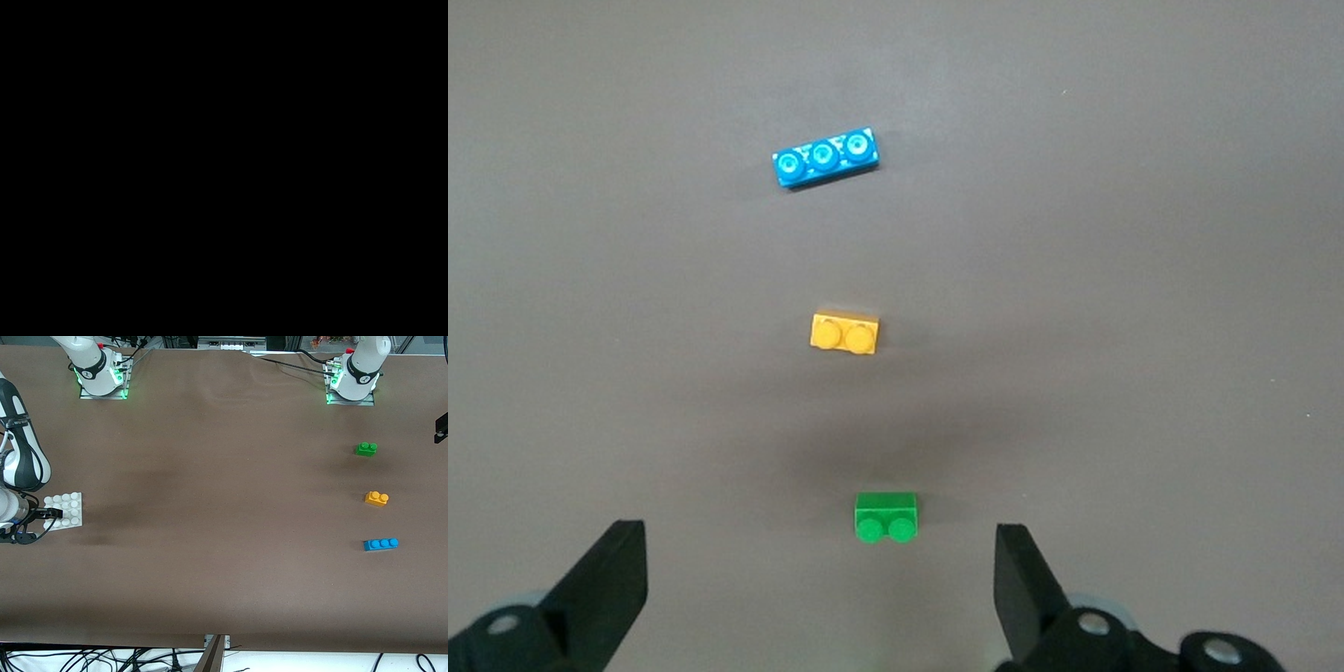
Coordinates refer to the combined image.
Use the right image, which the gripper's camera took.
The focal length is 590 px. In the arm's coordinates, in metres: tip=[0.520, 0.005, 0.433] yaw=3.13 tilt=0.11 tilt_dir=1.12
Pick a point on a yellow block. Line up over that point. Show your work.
Yellow block: pixel (844, 333)
Going straight down, the gripper lands at: (871, 293)
Gap right in the picture ≈ -0.025 m
Gap up in the picture ≈ -0.031 m
Picture right, in the arm's axes = (cos(yaw), sin(yaw)) = (cos(3.13), sin(3.13)) = (-1.000, 0.012)
Picture up, in the arm's axes = (-sin(yaw), cos(yaw)) = (-0.012, -1.000)
Move = gap right × picture right + gap up × picture up = -0.025 × (-1.000, 0.012) + (-0.031) × (-0.012, -1.000) = (0.025, 0.031) m
Goal = tip + move = (0.520, 0.005) + (0.025, 0.031) = (0.545, 0.036) m
Distance to move = √(0.025² + 0.031²) = 0.040 m
Lined up to begin with (within 0.02 m)? 0.040 ≥ 0.02, so no
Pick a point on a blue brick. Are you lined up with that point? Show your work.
Blue brick: pixel (825, 159)
Going straight down, the gripper lands at: (871, 293)
Gap right in the picture ≈ -0.040 m
Gap up in the picture ≈ 0.130 m
Picture right, in the arm's axes = (cos(yaw), sin(yaw)) = (cos(3.13), sin(3.13)) = (-1.000, 0.012)
Picture up, in the arm's axes = (-sin(yaw), cos(yaw)) = (-0.012, -1.000)
Move = gap right × picture right + gap up × picture up = -0.040 × (-1.000, 0.012) + 0.130 × (-0.012, -1.000) = (0.038, -0.130) m
Goal = tip + move = (0.520, 0.005) + (0.038, -0.130) = (0.558, -0.125) m
Distance to move = √(0.038² + (-0.130)²) = 0.135 m
Lined up (within 0.02 m)? 0.135 ≥ 0.02, so no
